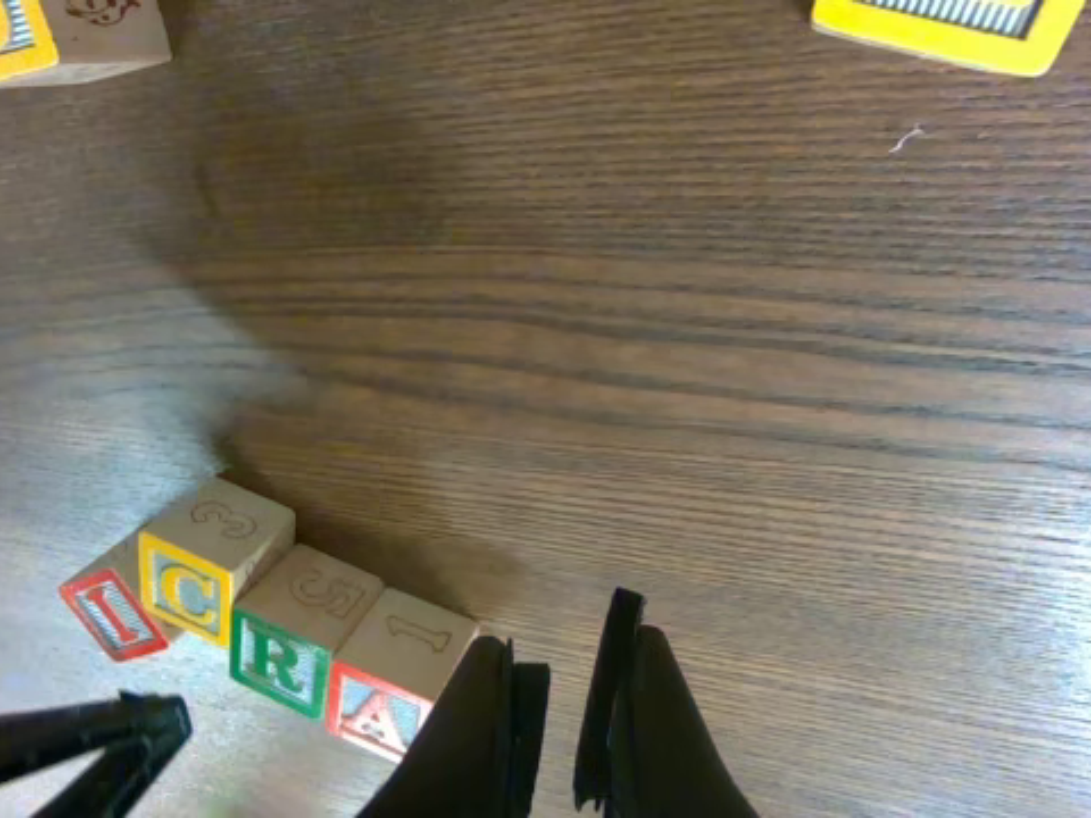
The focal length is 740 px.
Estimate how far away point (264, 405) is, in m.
0.202
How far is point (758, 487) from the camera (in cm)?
16.5
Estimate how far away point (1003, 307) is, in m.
0.134
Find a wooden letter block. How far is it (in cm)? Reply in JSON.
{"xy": [223, 530], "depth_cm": 20.3}
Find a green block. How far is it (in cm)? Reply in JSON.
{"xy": [280, 662], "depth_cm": 19.7}
